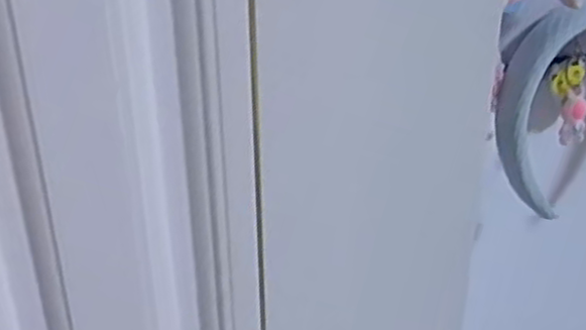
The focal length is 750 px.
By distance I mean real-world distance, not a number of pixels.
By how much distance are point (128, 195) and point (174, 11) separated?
0.074 m

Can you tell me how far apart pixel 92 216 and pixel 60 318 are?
0.046 meters

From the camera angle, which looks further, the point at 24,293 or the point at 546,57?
the point at 546,57

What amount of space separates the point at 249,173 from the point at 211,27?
66mm

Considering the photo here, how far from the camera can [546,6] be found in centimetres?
48.5

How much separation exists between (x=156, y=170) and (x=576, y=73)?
1.064 ft

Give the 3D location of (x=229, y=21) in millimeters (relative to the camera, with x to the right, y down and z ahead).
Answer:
(-23, -53, 287)

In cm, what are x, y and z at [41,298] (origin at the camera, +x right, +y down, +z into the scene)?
(-9.4, 5.1, 30.7)

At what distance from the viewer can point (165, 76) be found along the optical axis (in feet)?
0.957

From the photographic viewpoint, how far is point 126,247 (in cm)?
31.5

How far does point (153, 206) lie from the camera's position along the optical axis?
0.313 metres

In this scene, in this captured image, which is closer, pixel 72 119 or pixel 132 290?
pixel 72 119

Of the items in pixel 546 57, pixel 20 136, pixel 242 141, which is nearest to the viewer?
pixel 20 136

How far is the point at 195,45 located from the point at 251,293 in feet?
0.402

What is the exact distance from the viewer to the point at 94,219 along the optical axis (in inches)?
11.92

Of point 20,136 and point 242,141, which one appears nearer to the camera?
point 20,136

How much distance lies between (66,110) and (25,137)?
16mm

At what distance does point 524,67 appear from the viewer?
0.478 metres

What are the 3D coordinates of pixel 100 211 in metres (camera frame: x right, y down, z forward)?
(-0.072, 0.018, 0.303)

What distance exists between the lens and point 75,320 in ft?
1.047

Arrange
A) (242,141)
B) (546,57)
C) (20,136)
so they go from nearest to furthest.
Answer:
(20,136)
(242,141)
(546,57)

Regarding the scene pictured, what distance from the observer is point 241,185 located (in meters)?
0.323

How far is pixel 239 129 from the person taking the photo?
0.310m
